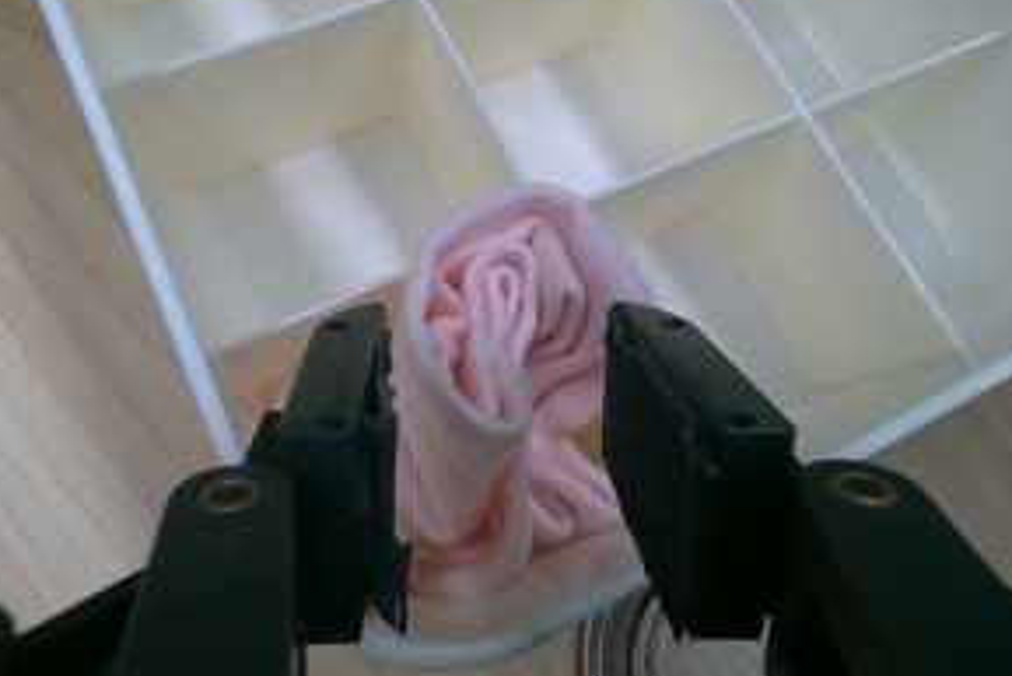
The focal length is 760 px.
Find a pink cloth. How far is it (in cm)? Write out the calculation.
Pixel: (520, 278)
Edge pixels: (520, 190), (520, 569)
Size in pixels = 569 - 190 = 379 px
Real size ≈ 6.4 cm
Distance = focal length · real size / size in pixels = 760 · 6.4 / 379 = 12.8 cm
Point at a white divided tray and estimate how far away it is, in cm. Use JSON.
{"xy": [404, 29], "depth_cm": 16.7}
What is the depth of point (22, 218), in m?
0.186
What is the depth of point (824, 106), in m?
0.159
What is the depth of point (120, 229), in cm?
18.7
